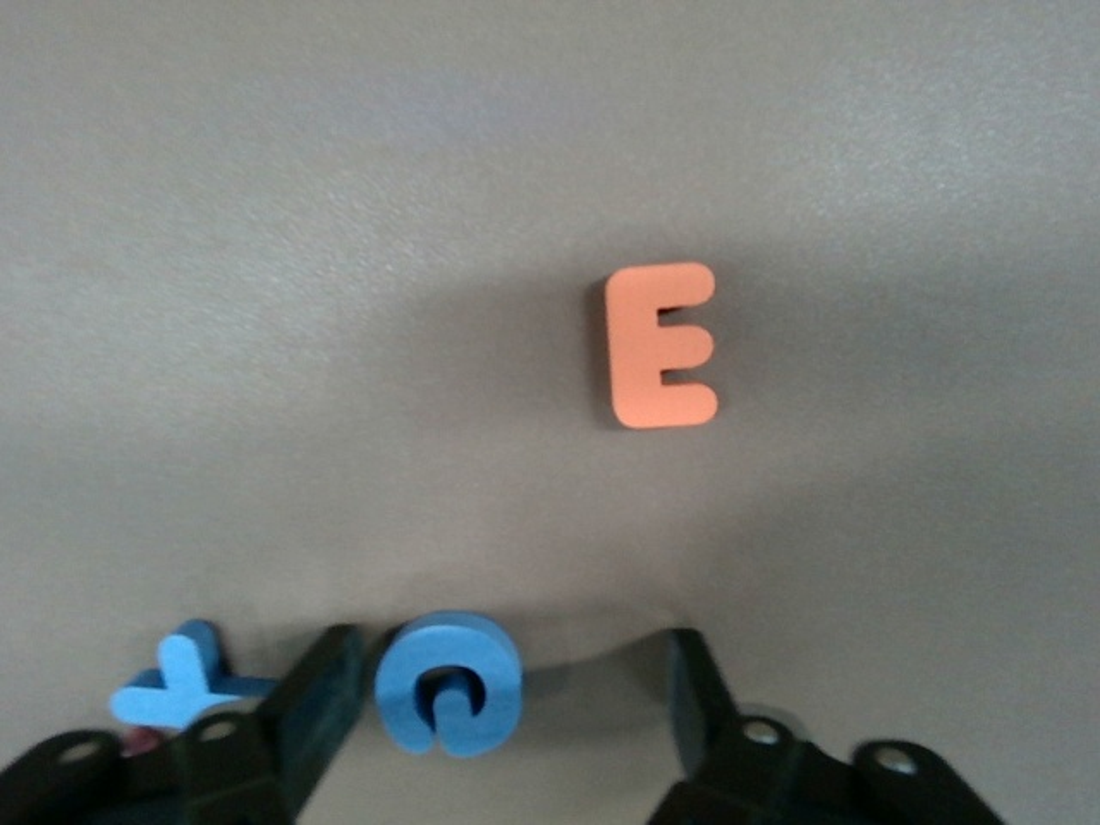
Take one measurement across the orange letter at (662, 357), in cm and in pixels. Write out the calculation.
Actual span ≈ 3.1 cm
Opposite edges: (657, 265), (667, 426)
Span in the image = √((667 − 657)² + (426 − 265)²) = 161 px
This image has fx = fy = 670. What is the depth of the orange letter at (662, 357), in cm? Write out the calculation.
Depth = focal length × actual span ÷ span in the image = 670 × 3.1 ÷ 161 = 12.9 cm
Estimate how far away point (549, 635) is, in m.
0.148
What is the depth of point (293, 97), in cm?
12.9
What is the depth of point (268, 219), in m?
0.133
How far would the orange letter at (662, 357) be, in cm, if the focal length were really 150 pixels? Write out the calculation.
Depth = focal length × actual span ÷ span in the image = 150 × 3.1 ÷ 161 = 2.9 cm
